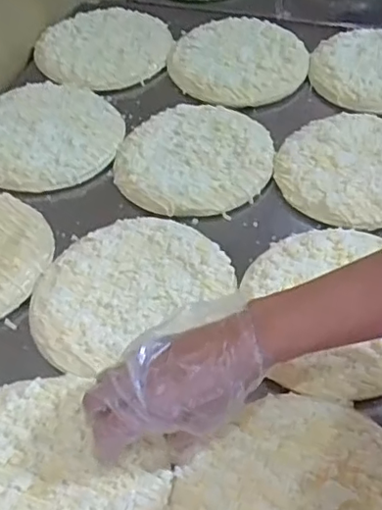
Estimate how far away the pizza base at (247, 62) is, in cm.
90.2
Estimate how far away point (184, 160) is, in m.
0.74
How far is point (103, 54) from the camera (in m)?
0.91
